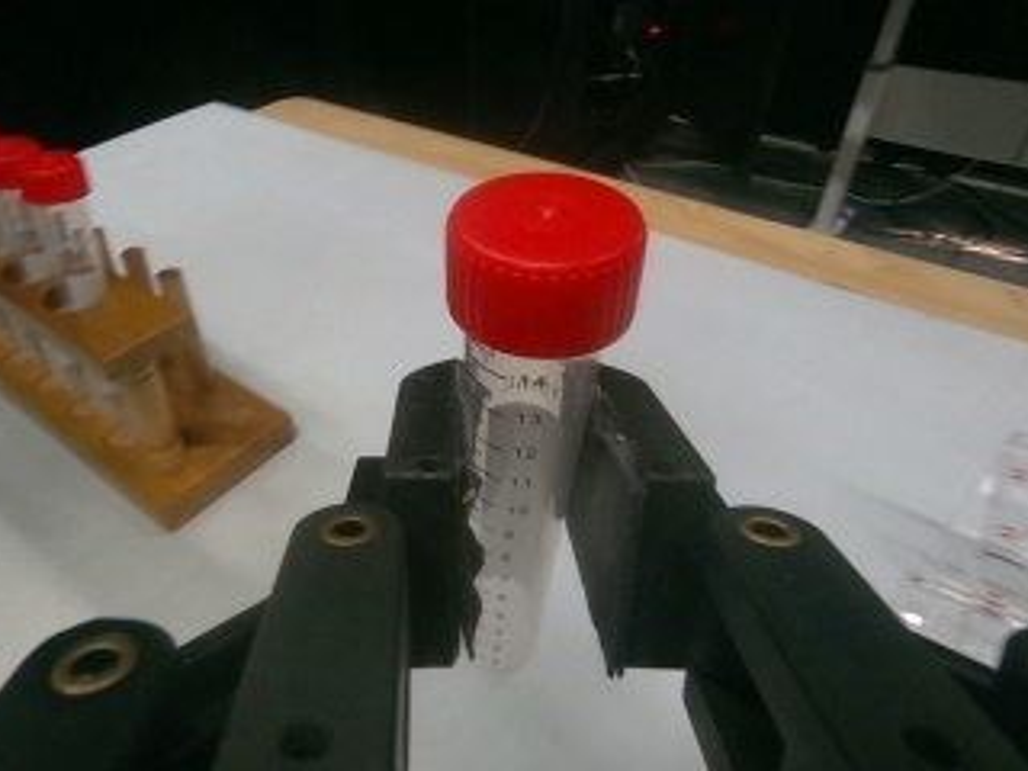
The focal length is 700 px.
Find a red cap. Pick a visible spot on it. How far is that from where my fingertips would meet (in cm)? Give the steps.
Where the fingertips would meet: pixel (503, 425), depth ~ 11.2 cm
Red cap: pixel (547, 232), depth ~ 5.8 cm
Forward = object depth - fingertip depth = 5.8 - 11.2 = -5.4 cm
Right of the fingertips ~ -0.1 cm
Down from the fingertips ~ -1.9 cm
Distance = sqrt(forward**2 + right**2 + down**2) = sqrt((-5.4)**2 + (-0.1)**2 + (-1.9)**2) = 5.7 cm
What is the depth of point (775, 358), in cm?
34.2
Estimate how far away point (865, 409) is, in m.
0.312
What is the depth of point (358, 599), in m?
0.060
